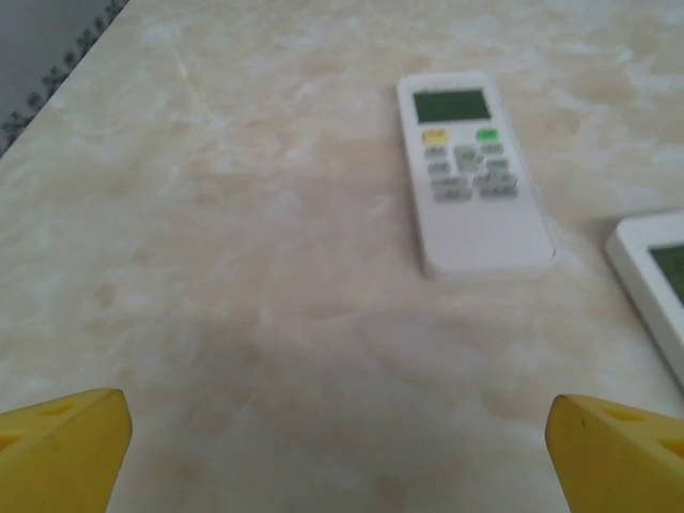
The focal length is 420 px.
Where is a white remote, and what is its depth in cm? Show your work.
Location: (478, 208)
Opposite edges: (411, 181), (524, 163)
Span in pixels = sqrt((524 - 411)^2 + (181 - 163)^2) = 114 px
Physical span ≈ 5.5 cm
Distance = focal length * physical span / span in pixels = 420 * 5.5 / 114 = 20.3 cm
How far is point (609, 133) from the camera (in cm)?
22.7
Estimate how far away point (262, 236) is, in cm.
20.4
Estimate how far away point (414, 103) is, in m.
0.23
